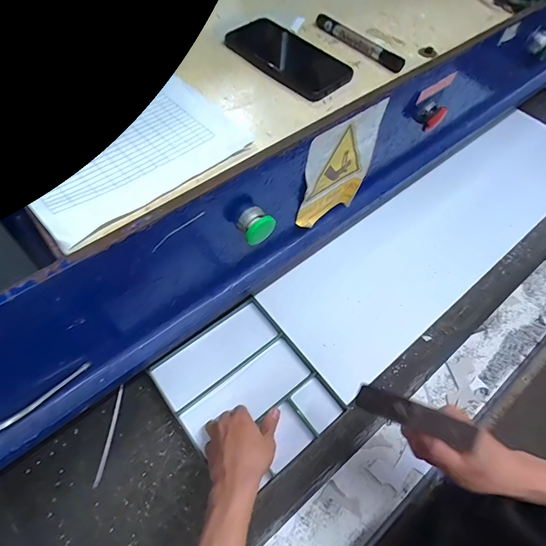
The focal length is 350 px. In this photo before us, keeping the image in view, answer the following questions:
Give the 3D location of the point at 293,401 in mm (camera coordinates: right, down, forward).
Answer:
(30, 189, 521)

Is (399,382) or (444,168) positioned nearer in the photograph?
(399,382)

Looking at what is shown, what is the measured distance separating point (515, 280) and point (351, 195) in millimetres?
405

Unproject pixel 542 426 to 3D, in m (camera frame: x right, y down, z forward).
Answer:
(1.076, 0.612, 1.413)

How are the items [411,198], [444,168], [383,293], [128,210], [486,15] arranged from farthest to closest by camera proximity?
1. [383,293]
2. [411,198]
3. [444,168]
4. [486,15]
5. [128,210]

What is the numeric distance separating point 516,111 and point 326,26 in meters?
0.66

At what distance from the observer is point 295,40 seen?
0.45 metres

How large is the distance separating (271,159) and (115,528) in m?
0.51

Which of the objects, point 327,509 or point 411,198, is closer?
point 327,509

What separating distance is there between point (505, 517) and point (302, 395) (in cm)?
26.9

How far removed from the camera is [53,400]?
0.40 m

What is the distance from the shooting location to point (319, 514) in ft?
1.64

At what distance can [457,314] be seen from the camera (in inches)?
24.54

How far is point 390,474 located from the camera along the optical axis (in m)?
0.53

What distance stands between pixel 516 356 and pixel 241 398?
1.598 feet

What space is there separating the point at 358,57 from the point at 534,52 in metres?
0.43

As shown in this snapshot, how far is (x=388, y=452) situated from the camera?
53.4cm

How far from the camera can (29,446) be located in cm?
40.3

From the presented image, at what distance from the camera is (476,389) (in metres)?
0.59

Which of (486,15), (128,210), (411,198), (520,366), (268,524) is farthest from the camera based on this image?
(411,198)

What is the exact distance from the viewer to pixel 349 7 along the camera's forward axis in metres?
0.54

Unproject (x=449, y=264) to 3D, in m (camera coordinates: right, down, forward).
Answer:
(0.827, -0.038, 1.656)

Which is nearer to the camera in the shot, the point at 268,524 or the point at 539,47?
the point at 268,524
